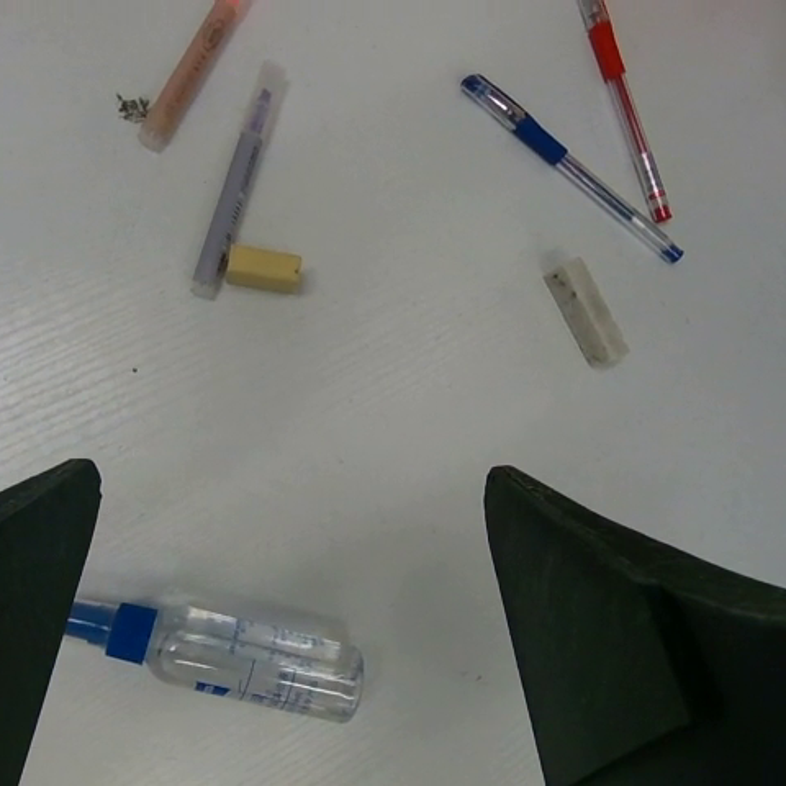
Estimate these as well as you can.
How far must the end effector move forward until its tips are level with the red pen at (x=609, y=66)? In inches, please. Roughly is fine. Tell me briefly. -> 11in in the pointing direction.
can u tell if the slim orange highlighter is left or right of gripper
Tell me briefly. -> Left for the slim orange highlighter.
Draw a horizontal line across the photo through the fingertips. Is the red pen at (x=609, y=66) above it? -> Yes.
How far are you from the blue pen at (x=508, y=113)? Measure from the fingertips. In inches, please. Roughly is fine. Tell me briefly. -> My estimate: 10in.
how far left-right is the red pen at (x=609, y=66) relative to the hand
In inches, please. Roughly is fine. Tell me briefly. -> 7in to the right, approximately.
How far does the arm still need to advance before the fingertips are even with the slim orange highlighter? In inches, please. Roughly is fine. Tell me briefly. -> Close to 9in.
